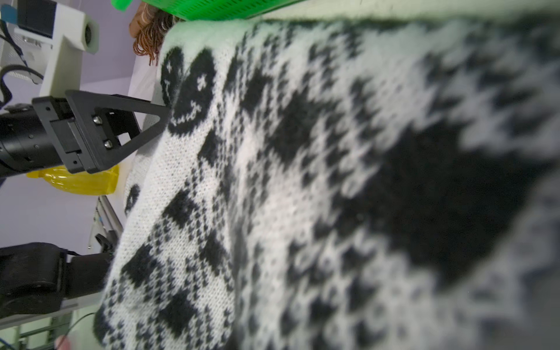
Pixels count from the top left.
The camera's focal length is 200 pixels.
**Question:** How far is point [179, 270] from where the picture was taken?
A) 28.0 cm B) 13.3 cm
**Answer:** B

**Question:** From where the camera is, is point [276, 99] the more distant one compared to point [62, 112]?
A) No B) Yes
**Answer:** A

**Question:** Depth reading at point [46, 232]?
A) 25.8 cm B) 12.4 cm C) 53.4 cm D) 110.6 cm
**Answer:** C

**Question:** Checking: how far is point [130, 243] from my camera right now?
A) 5.0 cm B) 7.2 cm C) 10.3 cm D) 14.9 cm
**Answer:** D

**Question:** More than 20 cm between the camera and point [56, 192]?
A) Yes B) No
**Answer:** A

**Question:** What is the true 3D distance from point [62, 112] to point [130, 243]?
A) 8.3 cm B) 14.1 cm
**Answer:** B

**Question:** Say the depth of point [257, 74].
A) 4.8 cm B) 10.5 cm
**Answer:** B

